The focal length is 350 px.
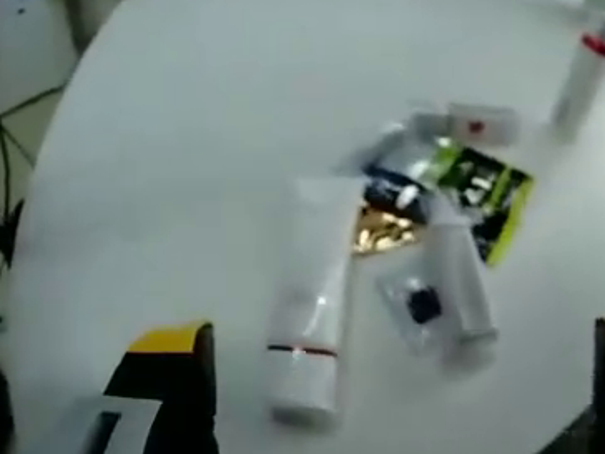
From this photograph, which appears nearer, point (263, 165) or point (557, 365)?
point (557, 365)

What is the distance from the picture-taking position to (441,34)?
0.501 metres

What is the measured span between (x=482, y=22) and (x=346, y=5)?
0.280 metres

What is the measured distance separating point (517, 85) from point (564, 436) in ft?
1.453

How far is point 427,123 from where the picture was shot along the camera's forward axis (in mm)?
327

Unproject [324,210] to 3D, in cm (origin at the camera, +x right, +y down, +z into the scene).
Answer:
(1.7, -1.2, 26.6)

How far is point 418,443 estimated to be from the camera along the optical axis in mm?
176

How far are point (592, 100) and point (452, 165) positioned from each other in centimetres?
19.1

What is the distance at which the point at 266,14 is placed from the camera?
0.574 metres

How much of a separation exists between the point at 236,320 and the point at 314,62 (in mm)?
355

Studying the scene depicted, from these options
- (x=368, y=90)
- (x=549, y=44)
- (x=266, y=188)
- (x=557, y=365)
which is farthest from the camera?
(x=549, y=44)

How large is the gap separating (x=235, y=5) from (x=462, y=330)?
0.716 m

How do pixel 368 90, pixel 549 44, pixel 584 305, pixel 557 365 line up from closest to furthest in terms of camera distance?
pixel 557 365 → pixel 584 305 → pixel 368 90 → pixel 549 44

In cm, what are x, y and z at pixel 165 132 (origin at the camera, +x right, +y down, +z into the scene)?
(-15.9, -9.8, 36.9)

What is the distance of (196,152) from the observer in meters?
0.343

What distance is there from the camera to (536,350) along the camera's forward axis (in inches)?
7.69

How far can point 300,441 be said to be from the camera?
18.5 cm

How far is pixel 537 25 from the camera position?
0.559 metres

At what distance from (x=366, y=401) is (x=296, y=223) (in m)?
0.136

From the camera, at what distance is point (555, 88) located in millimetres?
390

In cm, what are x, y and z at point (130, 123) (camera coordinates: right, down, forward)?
(-21.8, -11.3, 38.5)

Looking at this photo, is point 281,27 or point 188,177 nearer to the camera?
point 188,177
